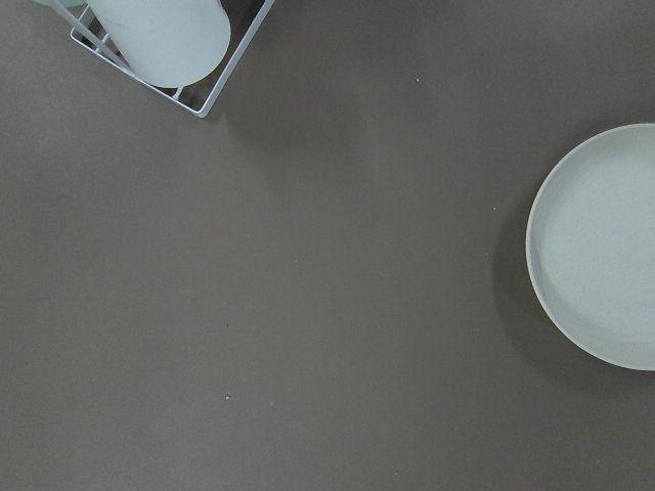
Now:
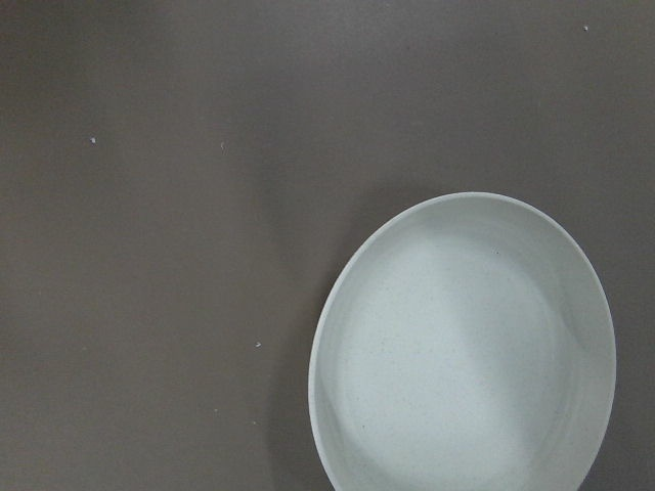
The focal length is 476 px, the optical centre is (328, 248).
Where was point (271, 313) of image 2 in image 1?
[505, 190]
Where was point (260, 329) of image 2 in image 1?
[497, 199]
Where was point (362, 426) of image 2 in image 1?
[556, 271]
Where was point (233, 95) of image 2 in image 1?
[498, 56]
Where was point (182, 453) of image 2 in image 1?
[444, 260]
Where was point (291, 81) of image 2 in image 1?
[535, 48]
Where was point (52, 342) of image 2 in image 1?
[386, 185]
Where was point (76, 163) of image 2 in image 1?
[408, 92]
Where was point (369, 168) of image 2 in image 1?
[583, 106]
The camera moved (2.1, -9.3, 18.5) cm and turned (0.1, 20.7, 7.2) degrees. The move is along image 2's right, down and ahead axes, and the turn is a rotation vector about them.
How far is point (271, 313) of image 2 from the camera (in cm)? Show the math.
Match in image 1: (505, 190)
Lens distortion: small
Corrected for the turn = (505, 190) rotated by (-0.1, -20.7, -7.2) degrees = (318, 184)
Parallax in y = 184 - 313 = -129 px
Pixels from centre = 184 - 248 = -64 px
Depth = (focal length · move down - pixels from centre · move ahead) / parallax = (476 · (-9.3) - (-64) · 18.5) / (-129) = (-4426.8 - (-1184)) / (-129) = -3242.8 / (-129) = 25.1 cm
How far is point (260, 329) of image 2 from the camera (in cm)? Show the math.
Match in image 1: (497, 199)
Lens distortion: small
Corrected for the turn = (497, 199) rotated by (-0.1, -20.7, -7.2) degrees = (312, 193)
Parallax in y = 193 - 329 = -136 px
Pixels from centre = 193 - 248 = -55 px
Depth = (focal length · move down - pixels from centre · move ahead) / parallax = (476 · (-9.3) - (-55) · 18.5) / (-136) = (-4426.8 - (-1017.5)) / (-136) = -3409.3 / (-136) = 25.1 cm
